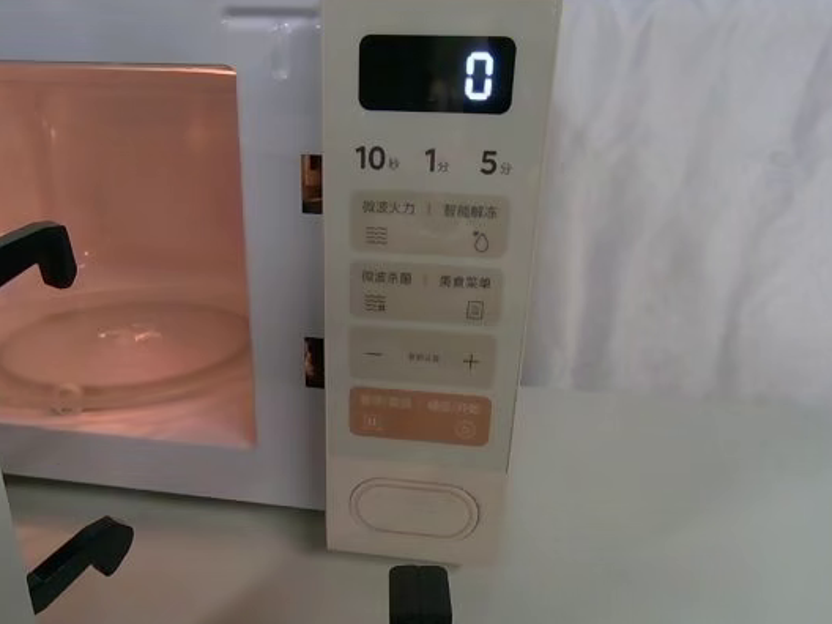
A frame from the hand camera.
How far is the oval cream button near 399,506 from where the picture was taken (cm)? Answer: About 27.8 cm from the camera.
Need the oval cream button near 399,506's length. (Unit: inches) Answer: close to 2.2 in
